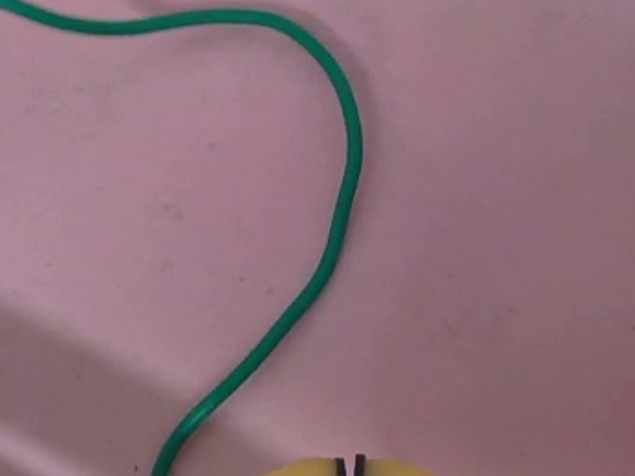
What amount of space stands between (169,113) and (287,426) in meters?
0.07

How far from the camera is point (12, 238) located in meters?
0.15

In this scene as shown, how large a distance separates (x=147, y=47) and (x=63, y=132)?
0.079ft

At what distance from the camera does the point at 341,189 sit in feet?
0.46

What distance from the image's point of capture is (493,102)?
138 millimetres

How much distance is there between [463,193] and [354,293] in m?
0.03

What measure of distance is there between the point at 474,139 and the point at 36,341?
0.09 metres

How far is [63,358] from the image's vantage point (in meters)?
0.14

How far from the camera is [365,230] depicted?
138mm

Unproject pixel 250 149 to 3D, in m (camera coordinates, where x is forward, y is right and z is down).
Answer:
(0.143, -0.013, -0.017)

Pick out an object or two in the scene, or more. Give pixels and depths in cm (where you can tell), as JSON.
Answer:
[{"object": "basket floor", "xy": [584, 47], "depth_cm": 13.6}, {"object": "green cable", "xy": [337, 236]}]

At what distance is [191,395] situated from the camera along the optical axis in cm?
13.9

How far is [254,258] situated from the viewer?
140 millimetres

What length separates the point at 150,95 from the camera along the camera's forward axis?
5.81 inches

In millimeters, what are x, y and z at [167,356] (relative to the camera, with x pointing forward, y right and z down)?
(140, -28, 22)
